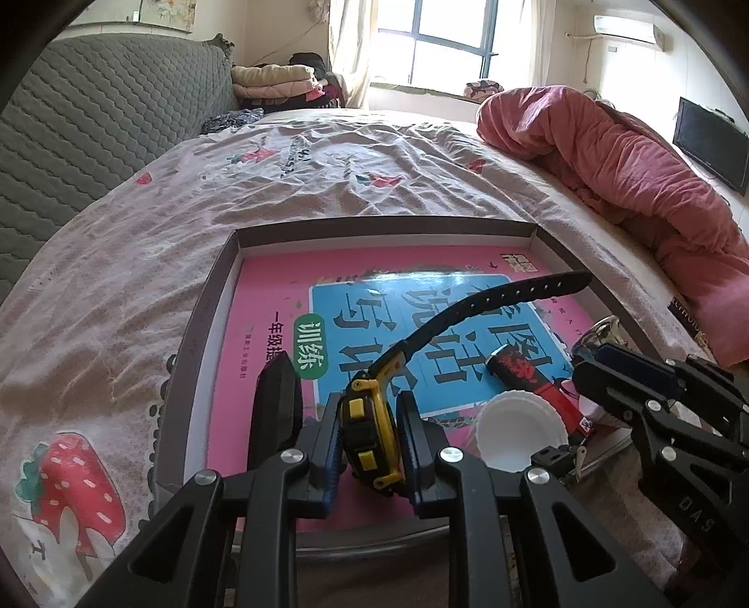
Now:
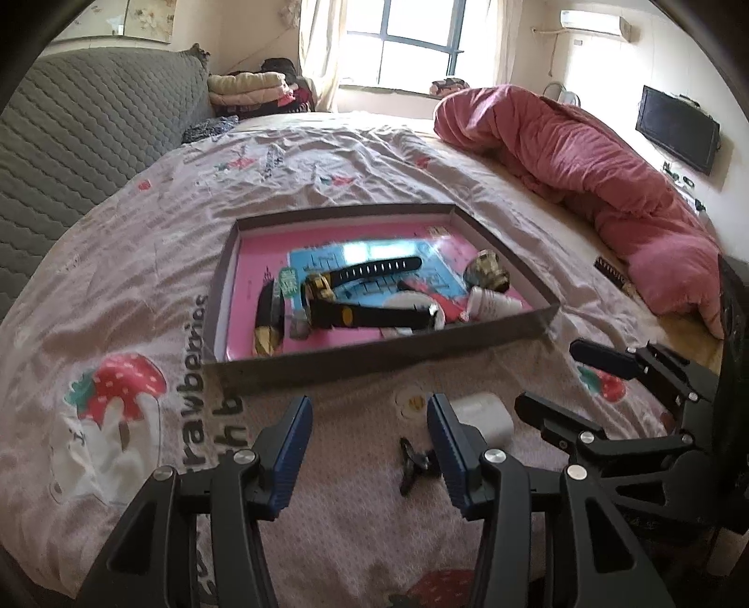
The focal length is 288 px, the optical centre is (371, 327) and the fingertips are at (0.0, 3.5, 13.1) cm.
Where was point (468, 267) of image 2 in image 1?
[582, 339]
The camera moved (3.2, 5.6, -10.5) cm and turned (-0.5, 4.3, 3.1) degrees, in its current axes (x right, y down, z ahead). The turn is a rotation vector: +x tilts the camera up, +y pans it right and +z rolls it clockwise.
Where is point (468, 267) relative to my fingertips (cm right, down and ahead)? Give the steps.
Same point in image 1: (582, 339)
Lens distortion: too large to triangulate
Depth by eye ≈ 25.9 cm
Right of the camera ≈ 9.2 cm
Down from the camera ≈ -5.7 cm
Offset = (right, down, depth) - fingertips = (9.2, -5.7, 25.9) - (0.0, 3.5, 13.1) = (9.2, -9.2, 12.8) cm
If I closed now, would that point be between the fingertips? no
